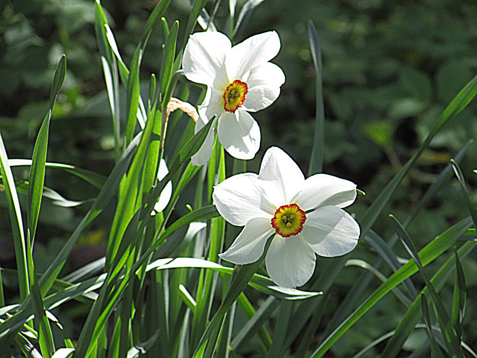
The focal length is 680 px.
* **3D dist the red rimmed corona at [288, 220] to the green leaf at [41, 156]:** 12 cm
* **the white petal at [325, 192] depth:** 29 cm
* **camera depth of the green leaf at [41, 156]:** 32 cm
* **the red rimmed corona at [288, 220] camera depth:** 29 cm
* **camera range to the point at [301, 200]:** 29 cm
